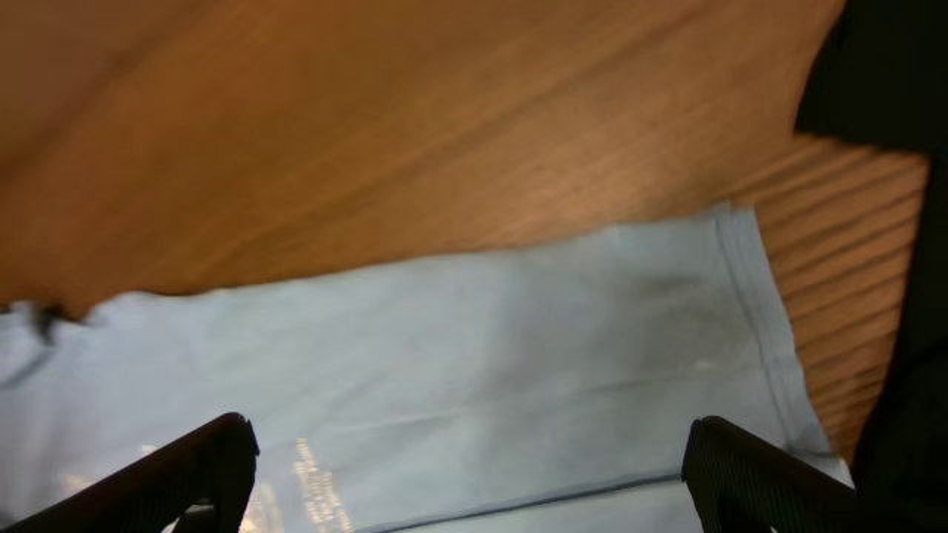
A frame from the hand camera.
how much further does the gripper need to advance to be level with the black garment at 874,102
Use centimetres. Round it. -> About 13 cm, forward only.
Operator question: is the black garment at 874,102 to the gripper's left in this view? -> No
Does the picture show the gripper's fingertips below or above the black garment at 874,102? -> In the picture, the gripper's fingertips are below the black garment at 874,102.
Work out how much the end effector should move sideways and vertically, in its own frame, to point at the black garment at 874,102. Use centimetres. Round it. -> Move the gripper 16 cm to the right and 5 cm up.
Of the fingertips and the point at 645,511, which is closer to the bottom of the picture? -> The point at 645,511 is nearer the bottom of the picture than the fingertips.
